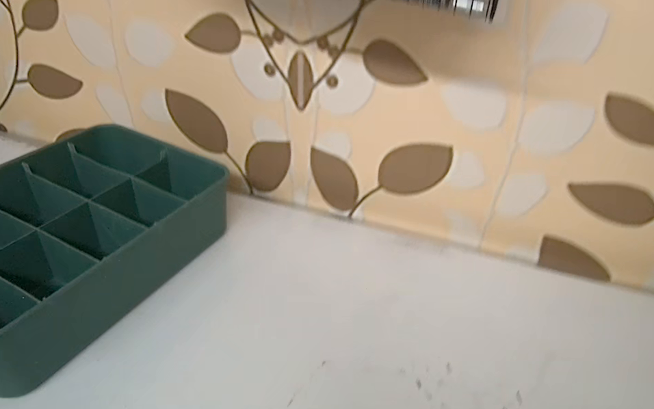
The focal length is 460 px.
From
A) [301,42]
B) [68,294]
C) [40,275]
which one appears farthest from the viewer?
[301,42]

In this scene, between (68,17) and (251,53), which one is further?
(68,17)

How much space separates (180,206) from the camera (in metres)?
0.524

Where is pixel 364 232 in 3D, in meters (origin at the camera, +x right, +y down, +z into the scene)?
(0.057, 0.035, 0.636)

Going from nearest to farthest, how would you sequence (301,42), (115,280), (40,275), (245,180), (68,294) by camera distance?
(68,294), (115,280), (40,275), (301,42), (245,180)

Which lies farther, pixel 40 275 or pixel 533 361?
pixel 40 275

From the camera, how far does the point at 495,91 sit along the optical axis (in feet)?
1.736

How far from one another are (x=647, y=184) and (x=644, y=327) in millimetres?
157

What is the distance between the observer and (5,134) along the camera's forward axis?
0.858 m

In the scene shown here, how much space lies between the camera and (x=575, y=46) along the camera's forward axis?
0.475 meters

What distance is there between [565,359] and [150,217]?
19.93 inches

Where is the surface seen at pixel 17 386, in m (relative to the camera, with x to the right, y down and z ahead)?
(-0.265, 0.147, 0.430)

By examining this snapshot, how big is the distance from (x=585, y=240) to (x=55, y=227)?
63.6 cm

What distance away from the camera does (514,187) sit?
1.891 ft

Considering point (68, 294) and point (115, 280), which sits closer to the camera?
point (68, 294)

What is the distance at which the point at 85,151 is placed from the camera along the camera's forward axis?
0.657m

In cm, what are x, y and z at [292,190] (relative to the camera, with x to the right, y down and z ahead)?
(-4.7, -2.1, 70.6)

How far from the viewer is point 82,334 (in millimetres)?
466

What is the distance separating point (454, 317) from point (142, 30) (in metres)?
0.549

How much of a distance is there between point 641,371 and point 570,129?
10.15 inches

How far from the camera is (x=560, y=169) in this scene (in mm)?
545

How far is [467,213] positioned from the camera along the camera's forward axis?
619mm

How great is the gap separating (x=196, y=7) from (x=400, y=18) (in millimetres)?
272
